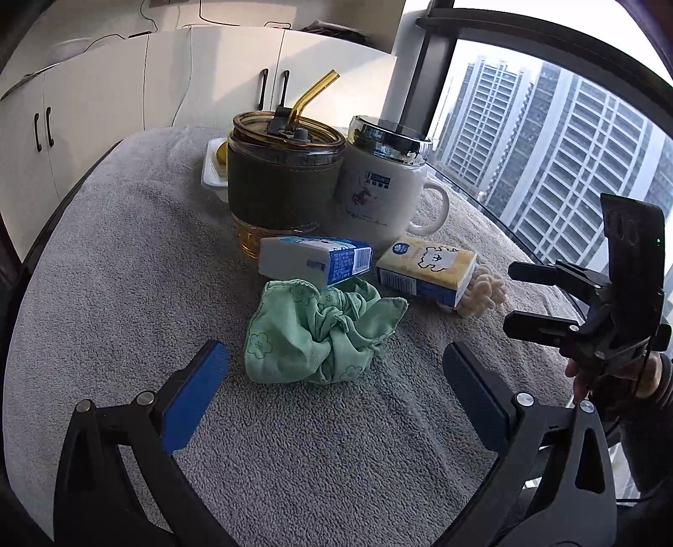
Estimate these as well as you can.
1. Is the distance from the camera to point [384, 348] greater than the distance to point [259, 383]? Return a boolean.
True
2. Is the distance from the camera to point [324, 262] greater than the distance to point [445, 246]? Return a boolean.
False
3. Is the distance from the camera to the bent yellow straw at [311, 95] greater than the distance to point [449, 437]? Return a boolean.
True
